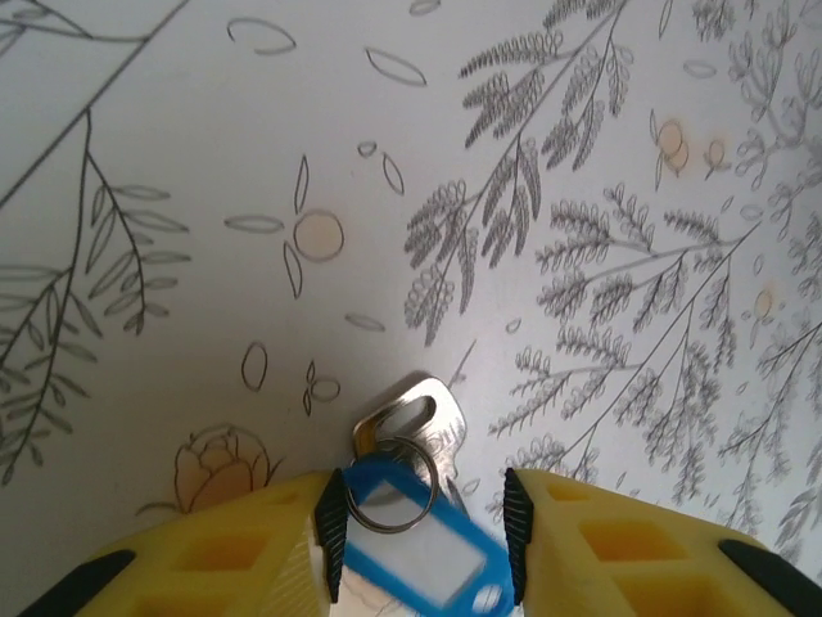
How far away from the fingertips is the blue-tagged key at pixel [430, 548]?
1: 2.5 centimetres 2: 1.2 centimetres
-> 1
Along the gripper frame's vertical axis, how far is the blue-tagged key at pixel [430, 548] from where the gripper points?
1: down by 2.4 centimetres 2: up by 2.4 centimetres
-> 1
